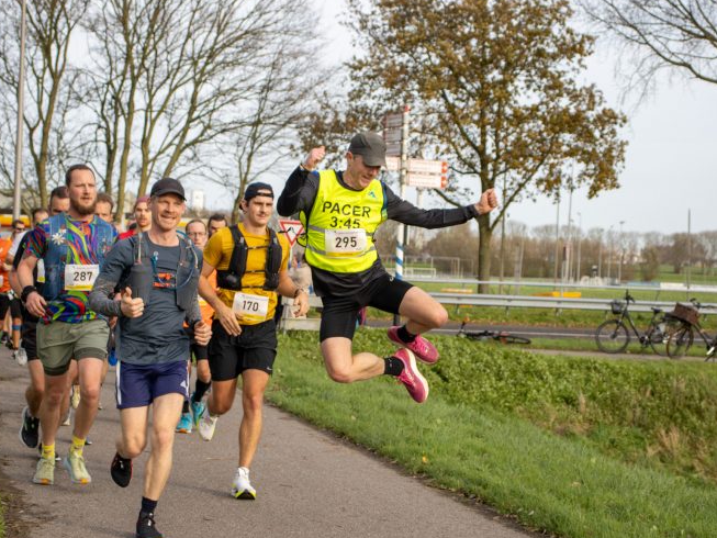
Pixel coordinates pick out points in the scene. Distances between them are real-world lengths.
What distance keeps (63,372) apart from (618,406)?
11.9 m

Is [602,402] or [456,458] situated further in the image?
[602,402]

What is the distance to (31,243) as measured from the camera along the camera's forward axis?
7071 millimetres

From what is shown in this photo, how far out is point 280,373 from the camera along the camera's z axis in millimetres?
13573

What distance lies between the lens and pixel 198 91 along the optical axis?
30.9m

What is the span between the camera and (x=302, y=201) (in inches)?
250

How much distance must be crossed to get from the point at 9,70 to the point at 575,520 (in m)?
27.0

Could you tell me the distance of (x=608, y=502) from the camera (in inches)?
283

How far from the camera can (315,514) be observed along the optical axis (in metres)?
6.39

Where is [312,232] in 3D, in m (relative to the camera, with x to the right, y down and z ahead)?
(-0.30, -0.24, 6.53)

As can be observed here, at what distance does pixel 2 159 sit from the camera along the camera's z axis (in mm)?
31611

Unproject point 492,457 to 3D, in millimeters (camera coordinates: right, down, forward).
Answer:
(1164, 1637, 8693)

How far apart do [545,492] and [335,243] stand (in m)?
2.48

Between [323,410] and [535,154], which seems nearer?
[323,410]

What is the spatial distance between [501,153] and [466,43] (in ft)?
10.7

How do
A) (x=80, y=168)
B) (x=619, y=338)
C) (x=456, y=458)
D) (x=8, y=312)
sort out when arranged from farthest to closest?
(x=619, y=338)
(x=8, y=312)
(x=456, y=458)
(x=80, y=168)

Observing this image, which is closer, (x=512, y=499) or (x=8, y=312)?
(x=512, y=499)

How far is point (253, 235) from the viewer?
690cm

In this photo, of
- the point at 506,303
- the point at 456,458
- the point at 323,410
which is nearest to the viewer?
the point at 456,458

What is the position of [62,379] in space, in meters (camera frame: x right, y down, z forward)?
(-2.07, 0.77, 7.00)

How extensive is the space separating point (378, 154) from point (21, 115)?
80.1 feet

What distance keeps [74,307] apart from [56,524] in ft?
5.25

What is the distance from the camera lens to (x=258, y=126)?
31.4 metres
